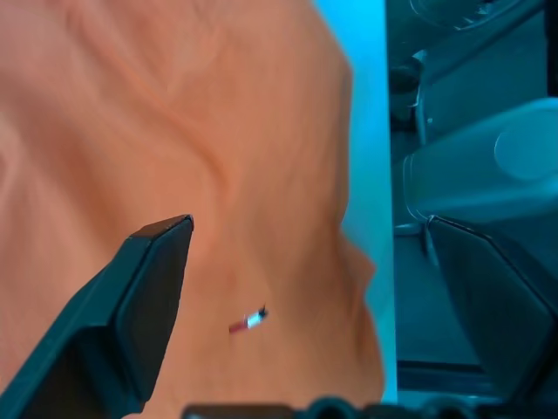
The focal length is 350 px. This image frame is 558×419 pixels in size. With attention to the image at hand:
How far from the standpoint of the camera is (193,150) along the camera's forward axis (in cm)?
18.2

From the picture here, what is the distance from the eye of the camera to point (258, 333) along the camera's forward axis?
0.167 metres

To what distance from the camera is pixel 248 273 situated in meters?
0.171

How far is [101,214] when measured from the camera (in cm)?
18.0

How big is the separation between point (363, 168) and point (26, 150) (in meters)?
0.176

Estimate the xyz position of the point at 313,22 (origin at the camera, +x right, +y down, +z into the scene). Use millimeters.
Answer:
(18, -99, 181)

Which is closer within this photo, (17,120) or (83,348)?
(83,348)

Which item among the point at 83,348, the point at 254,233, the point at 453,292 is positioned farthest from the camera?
the point at 254,233

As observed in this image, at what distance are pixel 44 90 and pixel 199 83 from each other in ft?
0.284

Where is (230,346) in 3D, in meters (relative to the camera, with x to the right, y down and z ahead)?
(-0.024, 0.067, 0.168)

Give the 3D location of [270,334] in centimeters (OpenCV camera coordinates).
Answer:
(-0.4, 6.0, 16.6)

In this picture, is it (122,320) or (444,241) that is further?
(444,241)

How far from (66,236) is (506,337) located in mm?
189

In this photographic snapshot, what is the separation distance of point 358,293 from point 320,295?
0.018 metres

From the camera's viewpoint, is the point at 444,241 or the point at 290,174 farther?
the point at 290,174

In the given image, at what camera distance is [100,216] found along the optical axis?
18.0 cm

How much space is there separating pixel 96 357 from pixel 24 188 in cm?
15.8

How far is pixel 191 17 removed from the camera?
187 mm

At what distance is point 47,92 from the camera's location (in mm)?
189

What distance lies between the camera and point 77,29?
190mm

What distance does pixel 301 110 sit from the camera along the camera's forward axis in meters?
0.178

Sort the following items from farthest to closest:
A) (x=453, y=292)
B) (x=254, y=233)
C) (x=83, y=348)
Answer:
(x=254, y=233)
(x=453, y=292)
(x=83, y=348)

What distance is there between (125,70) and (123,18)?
0.094 ft
